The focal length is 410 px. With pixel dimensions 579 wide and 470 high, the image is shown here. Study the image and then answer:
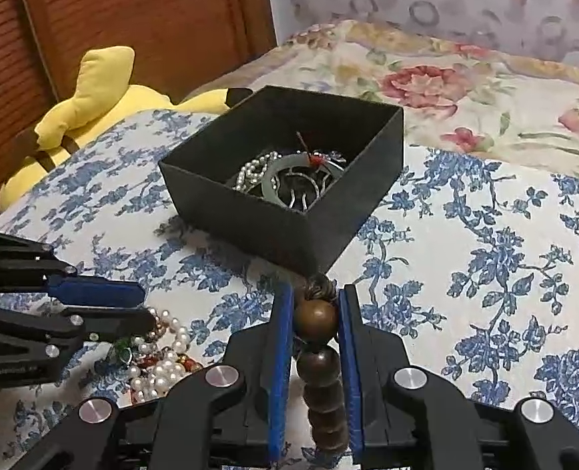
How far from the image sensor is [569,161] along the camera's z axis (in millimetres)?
698

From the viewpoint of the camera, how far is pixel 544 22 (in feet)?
4.812

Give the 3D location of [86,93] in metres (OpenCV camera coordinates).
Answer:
(-0.363, -0.241, 0.631)

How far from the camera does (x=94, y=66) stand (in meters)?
0.622

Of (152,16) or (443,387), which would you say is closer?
(443,387)

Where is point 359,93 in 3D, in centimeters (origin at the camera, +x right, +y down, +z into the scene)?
(18.4, -37.3, 102.9)

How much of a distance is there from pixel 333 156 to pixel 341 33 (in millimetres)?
1159

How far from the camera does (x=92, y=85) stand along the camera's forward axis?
24.94 inches

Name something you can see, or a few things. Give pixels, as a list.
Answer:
- wooden bead bracelet (318, 347)

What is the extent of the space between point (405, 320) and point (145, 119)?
40.1cm

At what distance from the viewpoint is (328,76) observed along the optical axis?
3.663ft

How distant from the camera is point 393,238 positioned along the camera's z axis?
0.864 feet

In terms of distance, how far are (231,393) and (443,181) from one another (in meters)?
0.261

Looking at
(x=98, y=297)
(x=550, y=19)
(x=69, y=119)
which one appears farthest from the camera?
(x=550, y=19)

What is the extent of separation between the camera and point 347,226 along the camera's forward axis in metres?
0.257

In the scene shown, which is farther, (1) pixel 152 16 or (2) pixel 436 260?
(1) pixel 152 16

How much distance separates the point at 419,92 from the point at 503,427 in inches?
42.15

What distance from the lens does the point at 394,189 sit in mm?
298
